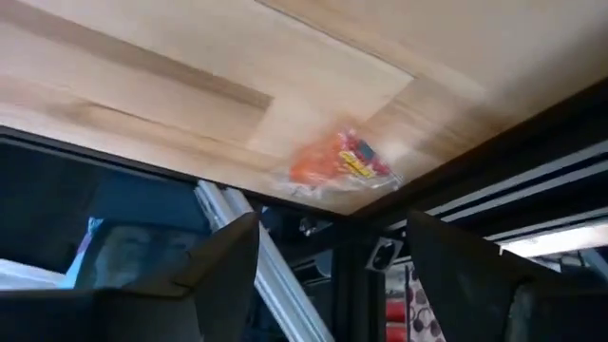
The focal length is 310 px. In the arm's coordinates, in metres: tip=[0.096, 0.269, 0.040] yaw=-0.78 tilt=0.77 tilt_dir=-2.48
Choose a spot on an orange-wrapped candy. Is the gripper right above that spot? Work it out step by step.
Orange-wrapped candy: at (339, 163)
Spot straight below the gripper: (348, 137)
Error right in the picture ≈ -0.002 m
Error up in the picture ≈ -0.020 m
Picture right, in the arm's axes = (cos(yaw), sin(yaw)) = (cos(-0.78), sin(-0.78)) = (0.711, -0.703)
Picture up, in the arm's axes = (-sin(yaw), cos(yaw)) = (0.703, 0.711)
Move = error right × picture right + error up × picture up = -0.002 × (0.711, -0.703) + (-0.020) × (0.703, 0.711) = (-0.015, -0.013) m
Target = tip + move = (0.096, 0.269) + (-0.015, -0.013) = (0.081, 0.256) m
Length of the move = √((-0.015)² + (-0.013)²) = 0.01985 m
Lined up (within 0.02 m)? 0.01985 < 0.02, so yes
